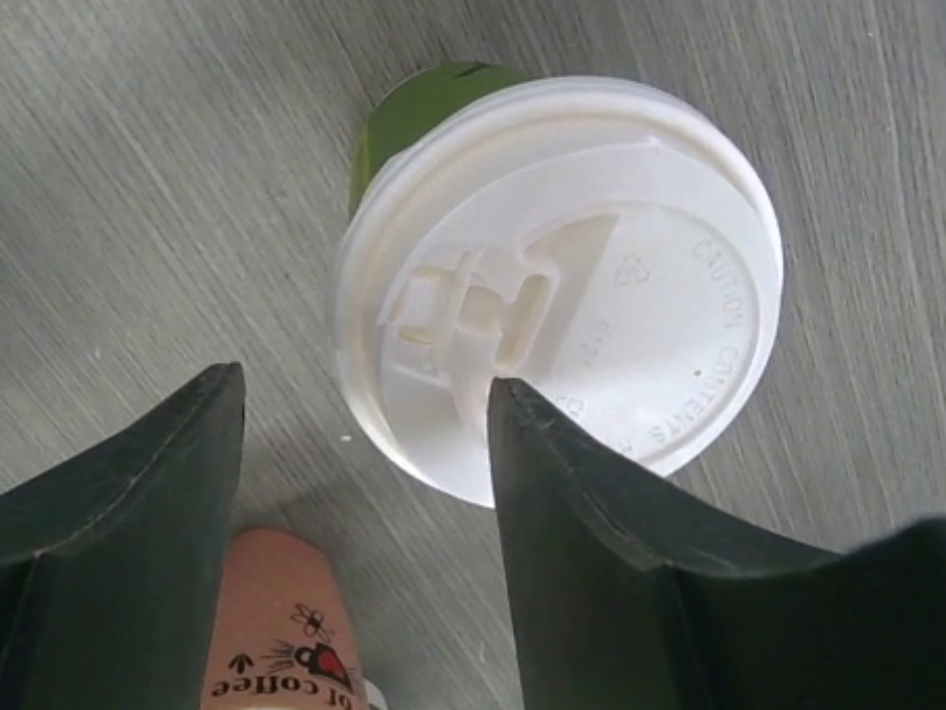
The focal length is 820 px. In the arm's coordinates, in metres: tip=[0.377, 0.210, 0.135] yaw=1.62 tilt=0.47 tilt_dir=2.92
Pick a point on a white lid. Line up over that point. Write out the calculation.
White lid: pixel (575, 241)
Where the gripper would land: (360, 386)
Error right in the image ≈ 0.038 m
Error up in the image ≈ 0.027 m
Image right, in the arm's axes = (cos(yaw), sin(yaw)) = (cos(1.62), sin(1.62)) = (-0.049, 0.999)
Image up, in the arm's axes = (-sin(yaw), cos(yaw)) = (-0.999, -0.049)
Move = error right × image right + error up × image up = 0.038 × (-0.049, 0.999) + 0.027 × (-0.999, -0.049) = (-0.029, 0.037) m
Target = tip + move = (0.377, 0.210) + (-0.029, 0.037) = (0.348, 0.247) m
Length of the move = √((-0.029)² + 0.037²) = 0.047 m
Lined up already (within 0.02 m)? 0.047 ≥ 0.02, so no
